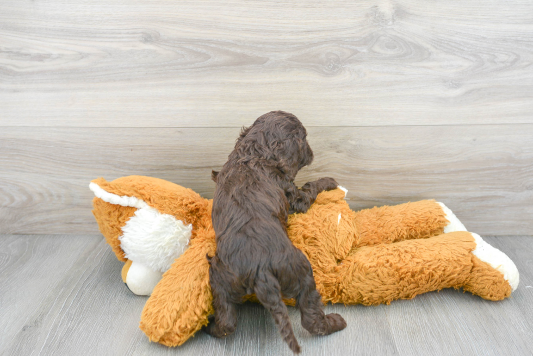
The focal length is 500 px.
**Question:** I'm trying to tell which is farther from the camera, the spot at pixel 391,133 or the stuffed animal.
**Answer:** The spot at pixel 391,133 is farther.

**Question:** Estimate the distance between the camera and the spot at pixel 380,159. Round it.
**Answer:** About 88 cm.

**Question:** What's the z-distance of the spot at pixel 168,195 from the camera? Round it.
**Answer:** Looks like 76 cm.

